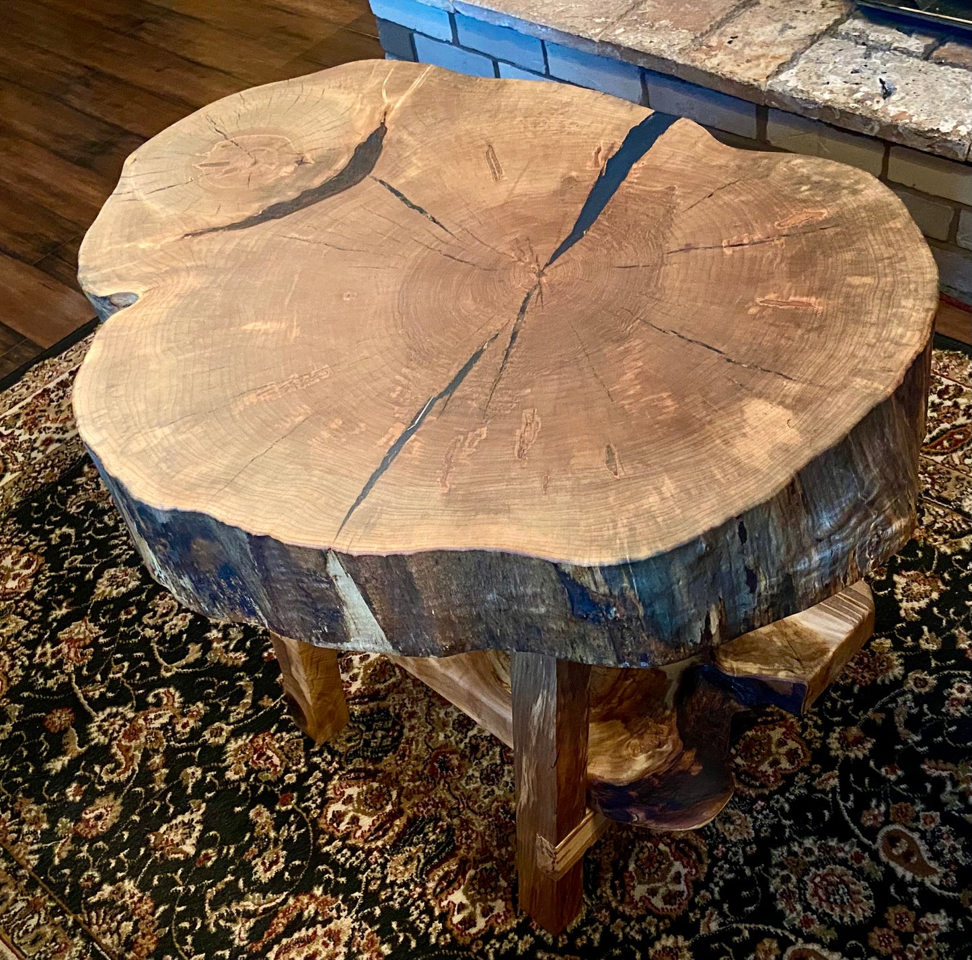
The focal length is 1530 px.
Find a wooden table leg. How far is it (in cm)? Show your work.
Location: (549, 779)
Endpoints: (549, 657), (549, 931)
Size in pixels = 931 - 657 = 274 px
Physical size ~ 27.9 cm
Depth = focal length * physical size / size in pixels = 1530 * 27.9 / 274 = 155.8 cm
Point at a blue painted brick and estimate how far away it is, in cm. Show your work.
Location: (701, 104)
Endpoints: (644, 84), (755, 124)
Size in pixels = sqrt((755 - 644)**2 + (124 - 84)**2) = 118 px
Physical size ~ 18.8 cm
Depth = focal length * physical size / size in pixels = 1530 * 18.8 / 118 = 243.8 cm
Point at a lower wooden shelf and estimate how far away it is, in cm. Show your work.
Location: (675, 710)
Endpoints: (504, 741), (869, 632)
Size in pixels = sqrt((869 - 504)**2 + (741 - 632)**2) = 381 px
Physical size ~ 40.7 cm
Depth = focal length * physical size / size in pixels = 1530 * 40.7 / 381 = 163.4 cm
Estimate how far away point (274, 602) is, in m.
1.384
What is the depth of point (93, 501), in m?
2.281
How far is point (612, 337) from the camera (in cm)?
145.0
